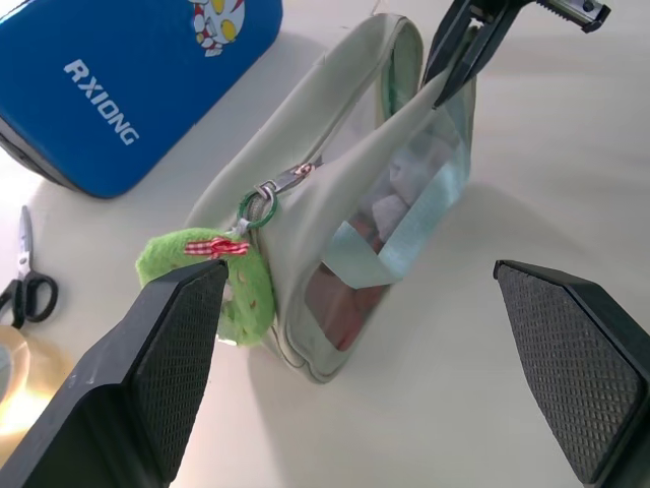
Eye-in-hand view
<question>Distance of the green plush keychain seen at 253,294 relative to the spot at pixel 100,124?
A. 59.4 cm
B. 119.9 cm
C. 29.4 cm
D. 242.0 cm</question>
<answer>C</answer>
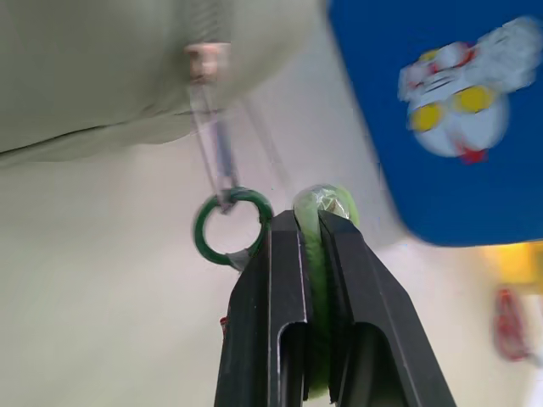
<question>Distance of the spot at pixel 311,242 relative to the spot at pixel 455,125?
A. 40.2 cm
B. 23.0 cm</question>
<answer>B</answer>
